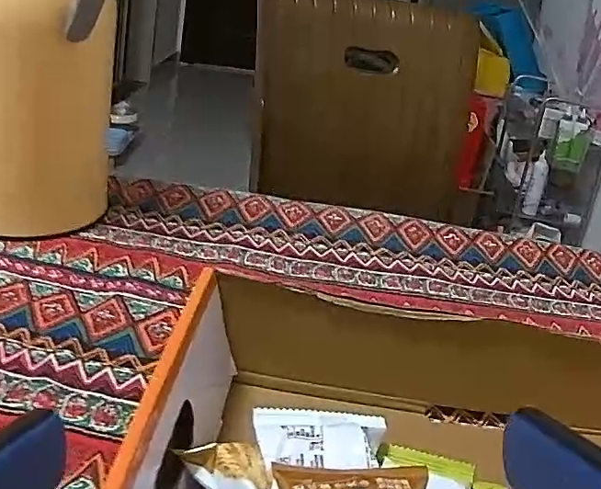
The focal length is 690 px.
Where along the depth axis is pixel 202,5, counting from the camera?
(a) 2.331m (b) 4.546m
(b) 4.546m
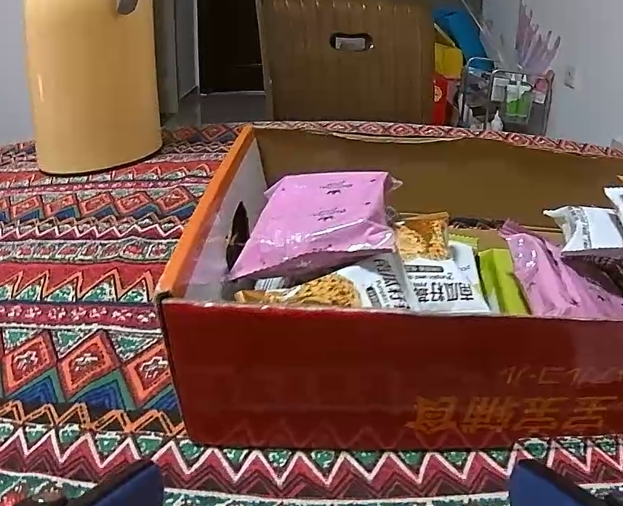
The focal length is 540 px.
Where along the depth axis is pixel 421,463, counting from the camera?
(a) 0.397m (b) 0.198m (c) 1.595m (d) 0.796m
(b) 0.198m
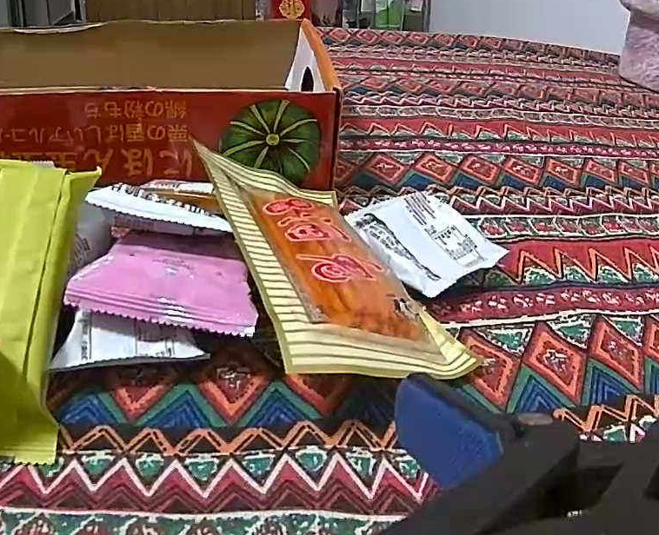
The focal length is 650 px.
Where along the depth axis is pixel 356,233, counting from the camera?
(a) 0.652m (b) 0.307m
(b) 0.307m
